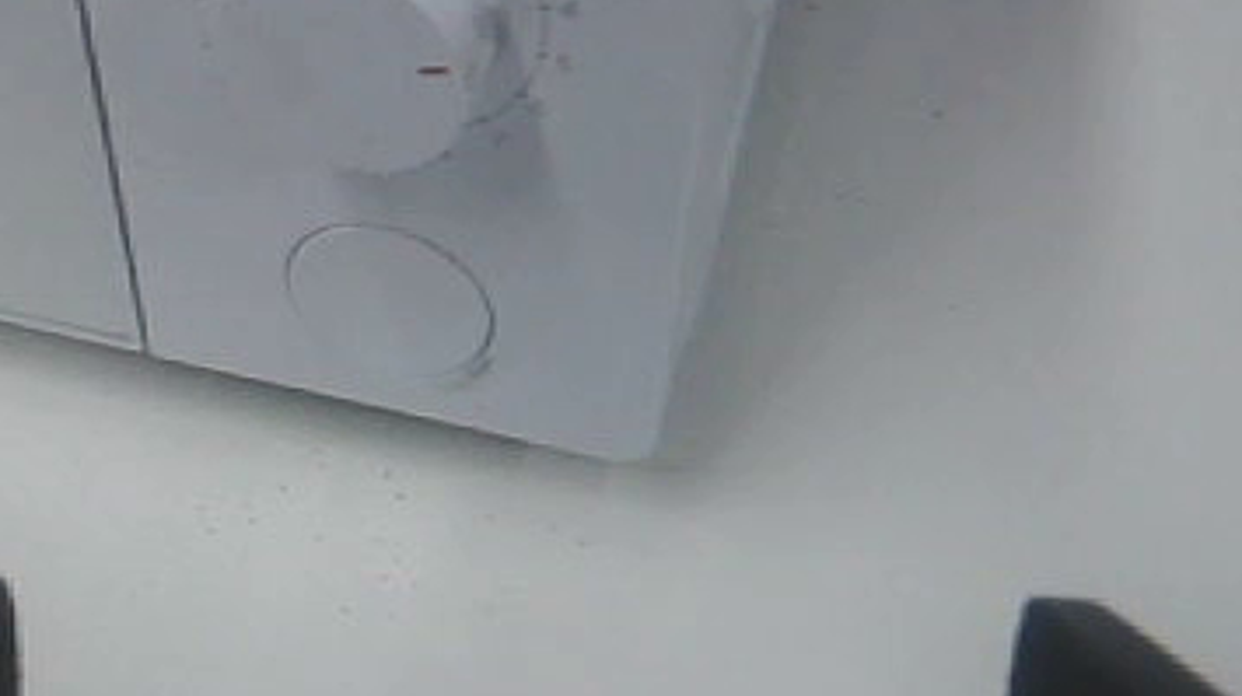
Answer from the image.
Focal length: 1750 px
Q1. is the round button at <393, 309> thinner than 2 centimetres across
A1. No.

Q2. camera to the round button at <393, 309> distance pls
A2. Estimated at 283 millimetres.

